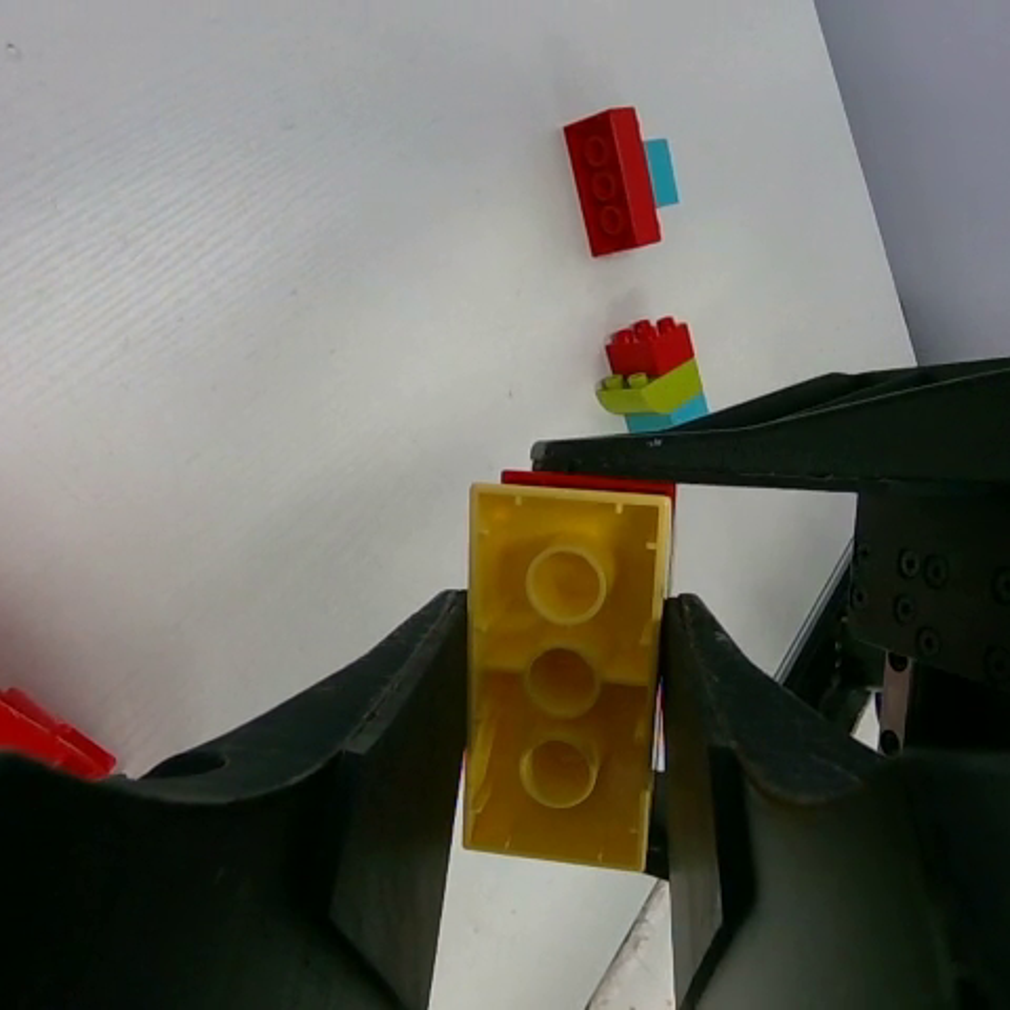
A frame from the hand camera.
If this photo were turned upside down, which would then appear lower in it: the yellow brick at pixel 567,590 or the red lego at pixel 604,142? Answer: the red lego
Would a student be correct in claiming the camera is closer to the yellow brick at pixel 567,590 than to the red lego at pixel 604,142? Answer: yes
